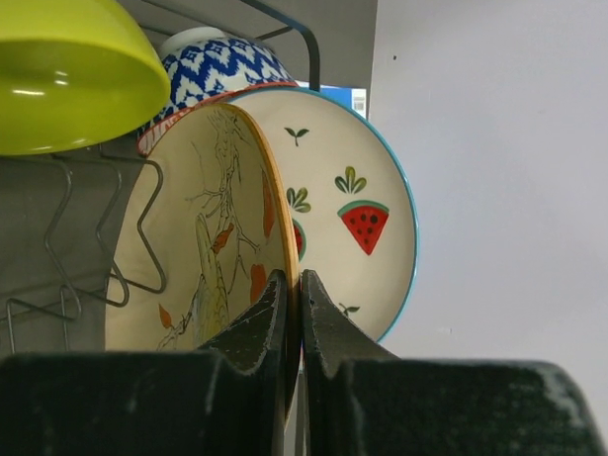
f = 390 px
> Is pixel [115, 121] nearer the camera than pixel [422, 222], or is it the reverse?
pixel [115, 121]
> From where the camera is, is pixel [408, 276] the more distant one compared to pixel [336, 11]? (Y/N)
N
> Tell me the distance between pixel [336, 11] and pixel [115, 121].
408 mm
> What's the camera's distance to pixel [569, 79]?
501 mm
